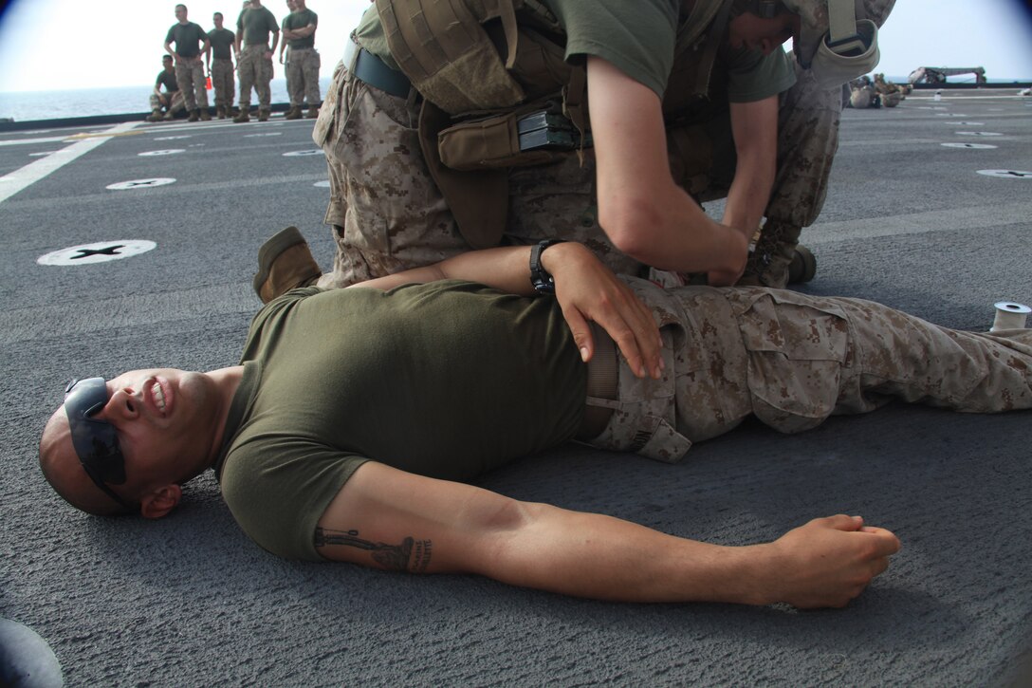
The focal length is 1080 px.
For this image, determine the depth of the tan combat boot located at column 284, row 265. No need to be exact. That's 62 in.
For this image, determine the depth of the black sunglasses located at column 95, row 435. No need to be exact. That's 44 in.
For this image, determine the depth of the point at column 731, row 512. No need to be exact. That's 45 in.
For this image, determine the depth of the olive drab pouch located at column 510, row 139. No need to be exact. That's 52 in.
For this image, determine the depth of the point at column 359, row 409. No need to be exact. That's 44 in.
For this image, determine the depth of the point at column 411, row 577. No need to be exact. That's 42 in.
